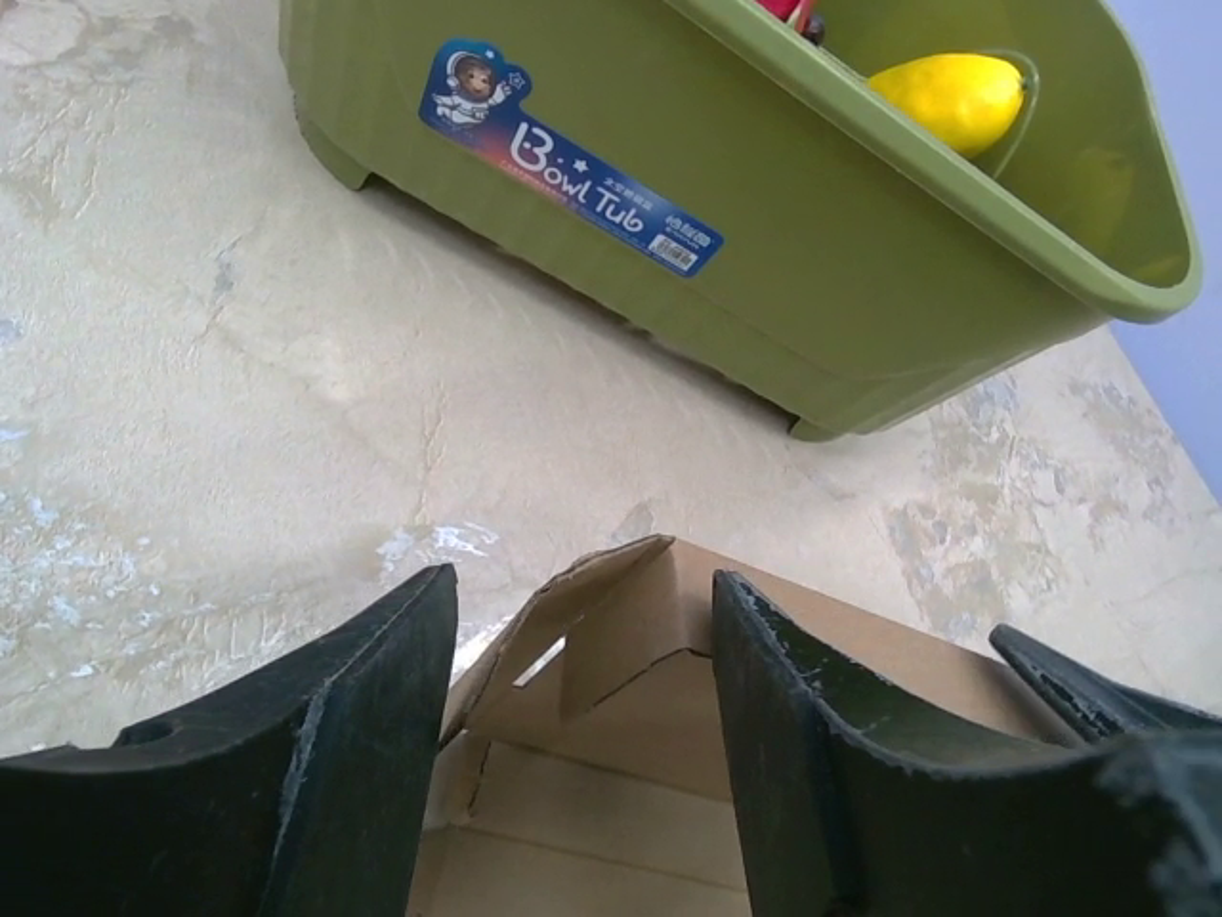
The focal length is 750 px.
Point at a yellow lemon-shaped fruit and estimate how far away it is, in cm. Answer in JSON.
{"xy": [955, 96], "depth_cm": 38.9}
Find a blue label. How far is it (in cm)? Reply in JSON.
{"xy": [573, 163], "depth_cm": 26.8}
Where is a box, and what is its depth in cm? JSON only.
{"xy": [631, 650], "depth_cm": 16.1}
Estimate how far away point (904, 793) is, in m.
0.053
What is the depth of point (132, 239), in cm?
26.8
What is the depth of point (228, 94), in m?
0.313
